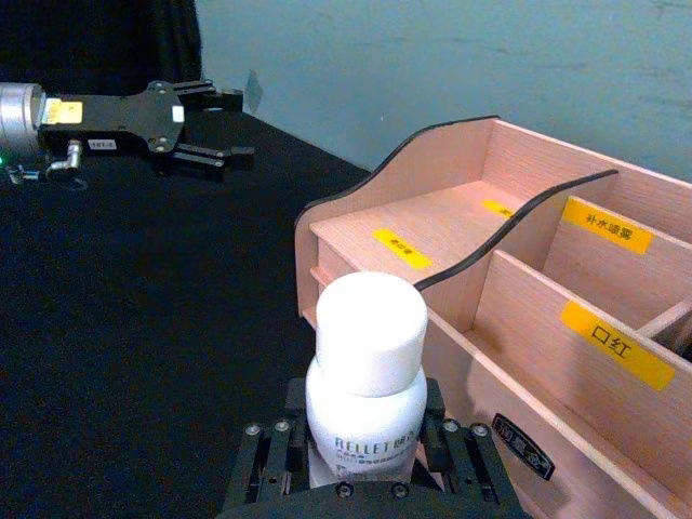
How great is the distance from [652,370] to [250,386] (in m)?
0.224

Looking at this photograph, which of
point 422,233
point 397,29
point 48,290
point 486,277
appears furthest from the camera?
point 397,29

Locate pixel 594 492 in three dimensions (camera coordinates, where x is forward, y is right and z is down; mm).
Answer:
(153, 91, 84)

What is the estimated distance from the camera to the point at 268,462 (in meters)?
0.123

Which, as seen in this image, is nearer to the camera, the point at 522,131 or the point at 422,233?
the point at 422,233

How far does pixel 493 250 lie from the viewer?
0.779ft

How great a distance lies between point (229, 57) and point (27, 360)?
68.3 centimetres

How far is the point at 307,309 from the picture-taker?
33.9 centimetres

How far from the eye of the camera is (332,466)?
0.139 meters

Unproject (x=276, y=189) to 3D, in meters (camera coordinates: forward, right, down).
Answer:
(0.542, -0.085, -0.089)

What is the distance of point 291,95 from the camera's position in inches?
27.21

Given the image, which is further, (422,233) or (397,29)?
(397,29)

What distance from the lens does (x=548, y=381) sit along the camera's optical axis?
9.01 inches

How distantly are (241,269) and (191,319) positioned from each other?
7.4 cm

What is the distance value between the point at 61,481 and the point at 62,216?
1.076 ft

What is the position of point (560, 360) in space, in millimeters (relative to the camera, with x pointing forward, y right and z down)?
(218, 112, 52)

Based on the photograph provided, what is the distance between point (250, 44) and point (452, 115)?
44.4cm

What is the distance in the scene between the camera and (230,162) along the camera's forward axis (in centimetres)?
33.0

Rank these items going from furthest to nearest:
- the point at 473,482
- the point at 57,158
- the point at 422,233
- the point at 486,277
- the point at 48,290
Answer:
the point at 48,290, the point at 57,158, the point at 422,233, the point at 486,277, the point at 473,482

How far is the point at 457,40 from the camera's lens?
1.406ft

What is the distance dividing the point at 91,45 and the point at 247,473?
0.897 metres

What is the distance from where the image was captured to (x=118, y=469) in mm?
234

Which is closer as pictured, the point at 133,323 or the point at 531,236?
the point at 531,236
